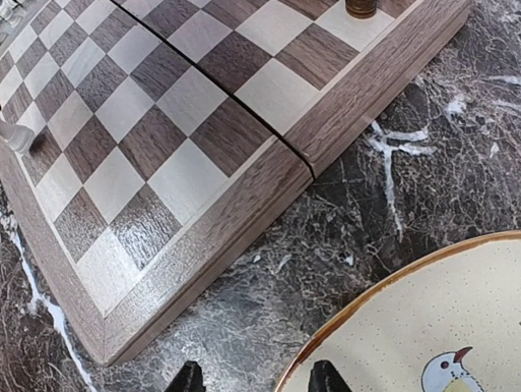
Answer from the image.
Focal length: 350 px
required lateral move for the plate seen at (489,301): Right.
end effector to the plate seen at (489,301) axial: 0.032 m.
